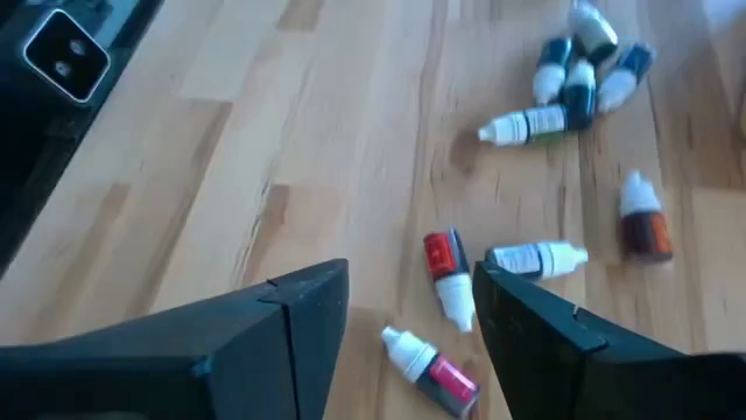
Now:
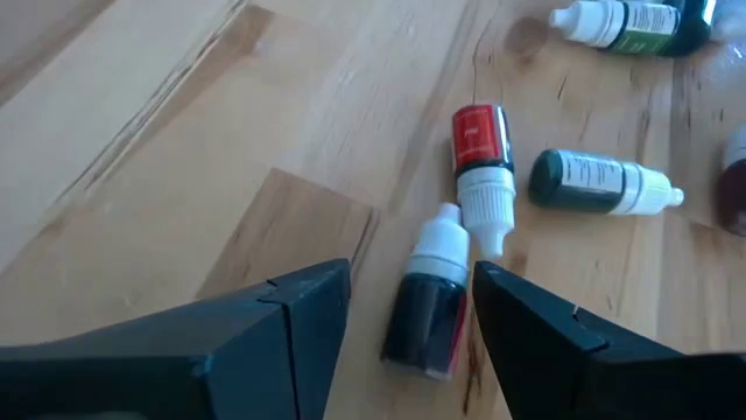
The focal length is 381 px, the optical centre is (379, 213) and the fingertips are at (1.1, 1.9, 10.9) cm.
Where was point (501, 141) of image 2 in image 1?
[456, 256]
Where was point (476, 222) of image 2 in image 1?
[452, 313]
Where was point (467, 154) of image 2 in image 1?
[437, 269]
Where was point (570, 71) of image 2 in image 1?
[501, 167]
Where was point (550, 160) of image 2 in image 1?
[491, 258]
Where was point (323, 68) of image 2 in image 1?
[332, 219]
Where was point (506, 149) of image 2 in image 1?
[460, 260]
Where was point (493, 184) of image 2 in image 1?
[457, 288]
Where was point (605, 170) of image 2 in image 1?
[526, 257]
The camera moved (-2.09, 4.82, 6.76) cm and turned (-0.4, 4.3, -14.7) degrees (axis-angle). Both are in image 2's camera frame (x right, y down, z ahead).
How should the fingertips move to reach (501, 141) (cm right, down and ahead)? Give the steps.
Match in image 1: (456, 256)
Lens distortion: small
Without the rotation = (456, 256) rotated by (0.4, -4.3, 14.7) degrees = (414, 267)
Shift in y = 267 − 141 = 126 px
Pixels from centre = 267 − 213 = 54 px
Depth = (focal length × move down − pixels from centre × move ahead) ÷ shift = (381 × 4.82 − 54 × 6.76) ÷ 126 = (1836.42 − 365.04) ÷ 126 = 1471.38 ÷ 126 = 11.7 cm
Right of the camera = (x − centre x) × depth ÷ focal length = (501 − 379) × 11.7 ÷ 381 = 3.7 cm
Down from the camera = (y − centre y) × depth ÷ focal length = (141 − 213) × 11.7 ÷ 381 = -2.2 cm
Offset = (right, down, depth) − fingertips = (3.7, -2.2, 11.7) − (1.1, 1.9, 10.9) = (2.6, -4.1, 0.8) cm
Between the fingers? no
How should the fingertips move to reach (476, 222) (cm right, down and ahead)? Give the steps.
Match in image 1: (452, 313)
Lens distortion: small
Without the rotation = (452, 313) rotated by (0.4, -4.3, 14.7) degrees = (396, 321)
Shift in y = 321 − 222 = 99 px
Pixels from centre = 321 − 213 = 108 px
Depth = (focal length × move down − pixels from centre × move ahead) ÷ shift = (381 × 4.82 − 108 × 6.76) ÷ 99 = (1836.42 − 730.08) ÷ 99 = 1106.34 ÷ 99 = 11.2 cm
Right of the camera = (x − centre x) × depth ÷ focal length = (476 − 379) × 11.2 ÷ 381 = 2.9 cm
Down from the camera = (y − centre y) × depth ÷ focal length = (222 − 213) × 11.2 ÷ 381 = 0.3 cm
Offset = (right, down, depth) − fingertips = (2.9, 0.3, 11.2) − (1.1, 1.9, 10.9) = (1.8, -1.6, 0.3) cm
Between the fingers? maybe
